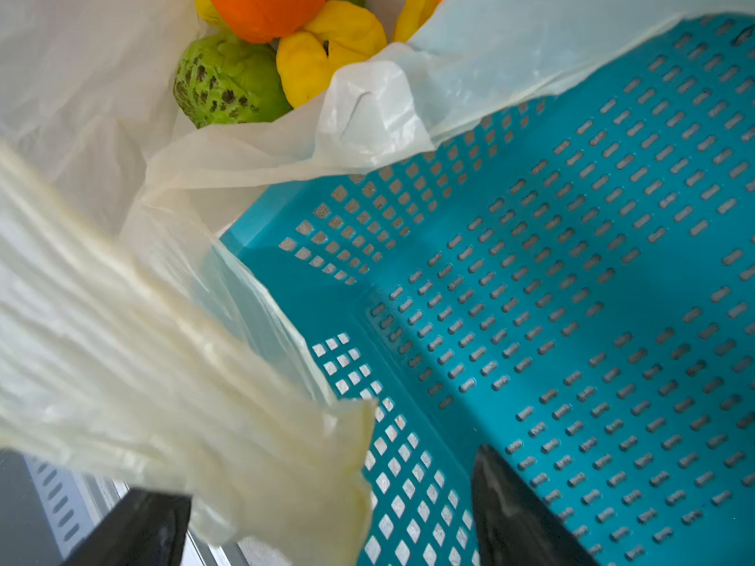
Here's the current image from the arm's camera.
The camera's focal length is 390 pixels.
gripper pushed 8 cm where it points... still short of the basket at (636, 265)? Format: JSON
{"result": true}
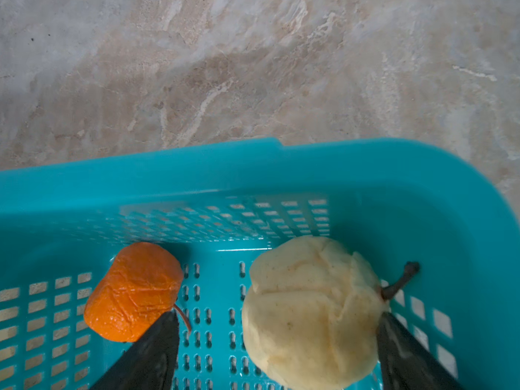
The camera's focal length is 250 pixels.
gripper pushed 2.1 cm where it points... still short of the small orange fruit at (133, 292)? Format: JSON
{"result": true}
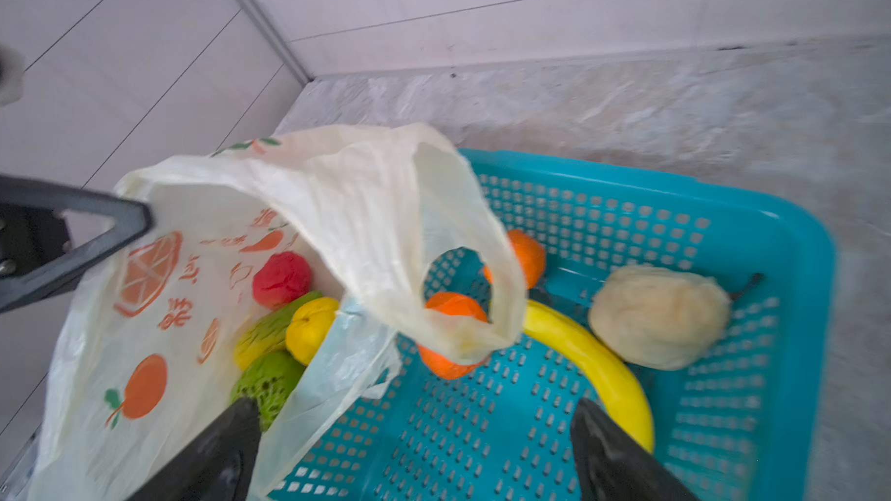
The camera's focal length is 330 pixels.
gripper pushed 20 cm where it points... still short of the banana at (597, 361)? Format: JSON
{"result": false}
